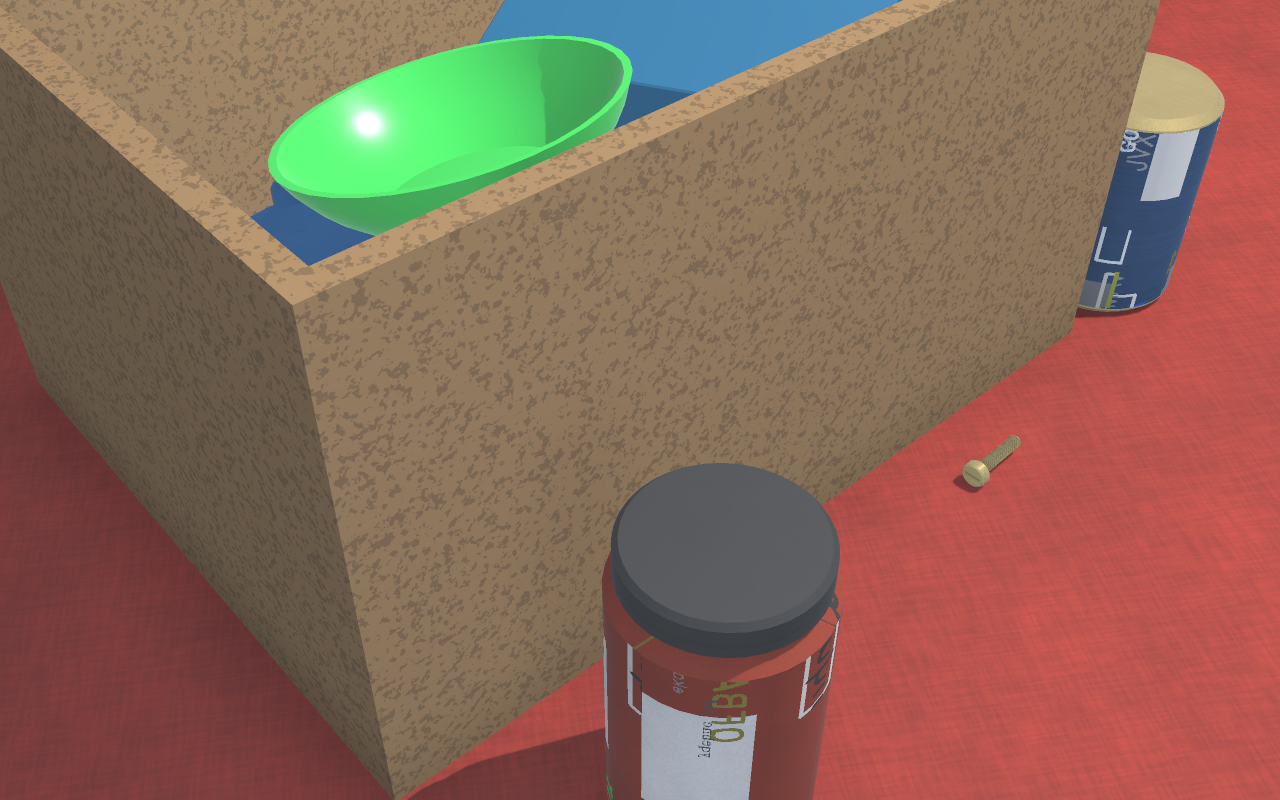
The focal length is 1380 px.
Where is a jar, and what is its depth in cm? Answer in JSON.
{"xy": [719, 637], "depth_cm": 37.9}
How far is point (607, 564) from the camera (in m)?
0.419
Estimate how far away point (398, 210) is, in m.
0.437
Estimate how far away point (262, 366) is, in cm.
37.8
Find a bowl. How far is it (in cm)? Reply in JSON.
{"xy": [448, 127], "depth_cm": 53.3}
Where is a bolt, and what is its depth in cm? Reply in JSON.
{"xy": [982, 467], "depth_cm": 59.5}
